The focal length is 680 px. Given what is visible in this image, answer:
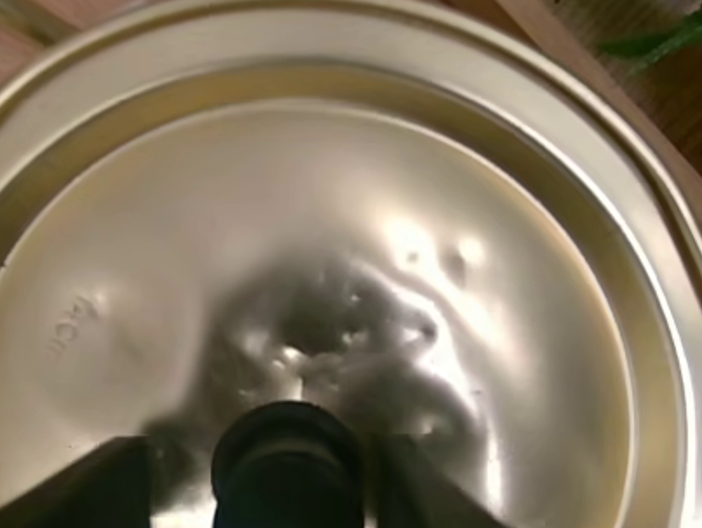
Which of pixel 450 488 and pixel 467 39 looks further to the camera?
pixel 467 39

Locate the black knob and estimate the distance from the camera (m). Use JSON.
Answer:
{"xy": [284, 506], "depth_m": 0.095}

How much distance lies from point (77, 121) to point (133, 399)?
51 mm

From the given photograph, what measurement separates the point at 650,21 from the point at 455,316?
116 mm

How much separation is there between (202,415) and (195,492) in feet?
0.046

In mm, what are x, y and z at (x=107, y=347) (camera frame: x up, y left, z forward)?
(-16, 46, 125)

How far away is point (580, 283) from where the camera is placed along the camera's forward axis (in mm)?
128

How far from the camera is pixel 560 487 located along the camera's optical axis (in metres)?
0.130

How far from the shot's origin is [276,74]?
121 mm

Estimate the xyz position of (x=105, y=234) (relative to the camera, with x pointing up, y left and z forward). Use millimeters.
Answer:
(5, 46, 125)

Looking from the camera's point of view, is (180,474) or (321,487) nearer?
(321,487)

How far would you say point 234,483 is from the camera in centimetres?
9.5

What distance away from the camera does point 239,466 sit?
9.8 cm

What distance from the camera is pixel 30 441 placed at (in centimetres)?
12.6

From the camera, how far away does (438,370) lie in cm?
12.5

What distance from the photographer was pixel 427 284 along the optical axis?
0.126 m
